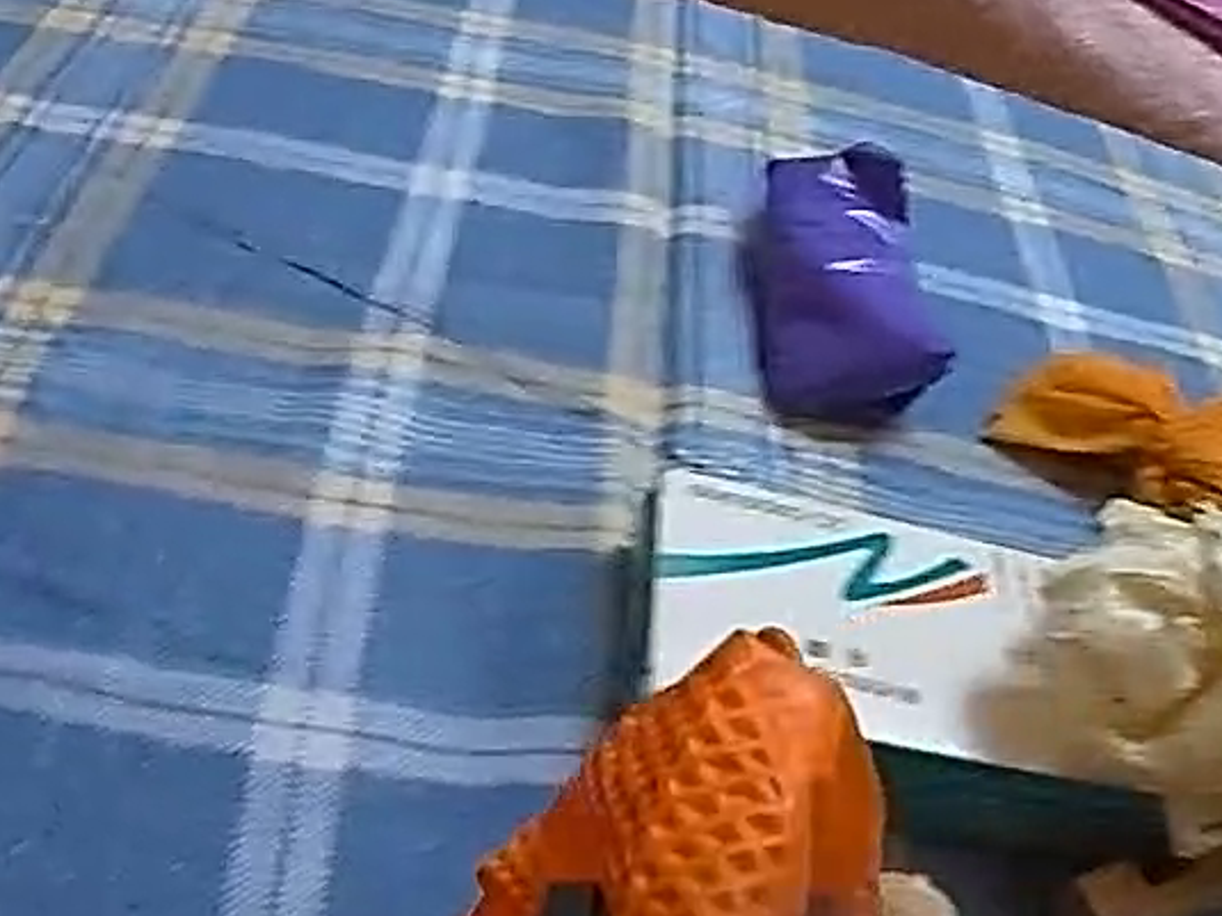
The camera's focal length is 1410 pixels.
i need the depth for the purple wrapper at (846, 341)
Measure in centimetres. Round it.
27 centimetres
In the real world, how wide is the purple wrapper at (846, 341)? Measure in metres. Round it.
0.03 metres
